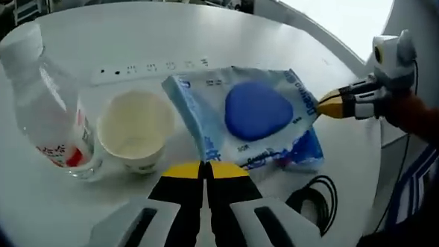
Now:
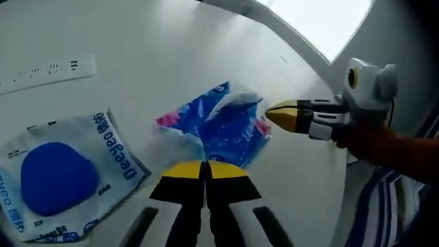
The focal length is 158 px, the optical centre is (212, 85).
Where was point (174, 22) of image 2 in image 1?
[253, 32]
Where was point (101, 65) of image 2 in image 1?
[226, 61]
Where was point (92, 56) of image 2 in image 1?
[215, 54]
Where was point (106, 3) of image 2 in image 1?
[192, 15]
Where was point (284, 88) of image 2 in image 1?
[334, 81]
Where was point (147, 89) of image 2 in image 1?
hidden
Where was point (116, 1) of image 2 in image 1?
[199, 14]
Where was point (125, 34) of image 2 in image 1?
[228, 41]
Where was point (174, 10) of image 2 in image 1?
[246, 23]
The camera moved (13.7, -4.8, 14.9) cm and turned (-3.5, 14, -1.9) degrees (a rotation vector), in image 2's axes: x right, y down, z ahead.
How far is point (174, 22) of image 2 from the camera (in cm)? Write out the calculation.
Match in image 1: (253, 32)
Lens distortion: too large to triangulate
Estimated depth: about 44.2 cm
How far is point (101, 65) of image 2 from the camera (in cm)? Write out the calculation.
Match in image 1: (226, 61)
Lens distortion: too large to triangulate
Estimated depth: about 22.5 cm
